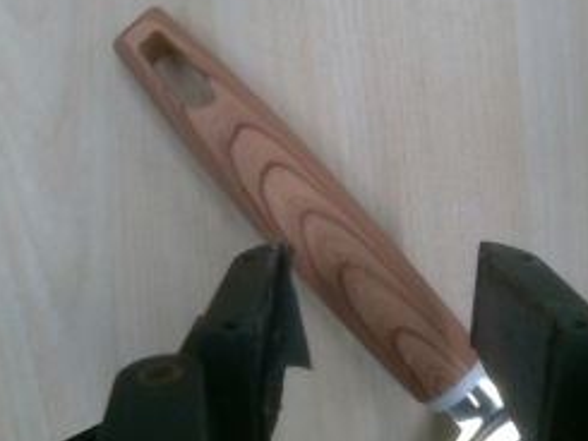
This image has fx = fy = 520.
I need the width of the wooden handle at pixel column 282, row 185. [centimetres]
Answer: 2 centimetres.
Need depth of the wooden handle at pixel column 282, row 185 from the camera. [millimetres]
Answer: 129 millimetres.
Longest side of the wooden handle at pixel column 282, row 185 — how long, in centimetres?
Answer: 12 centimetres.
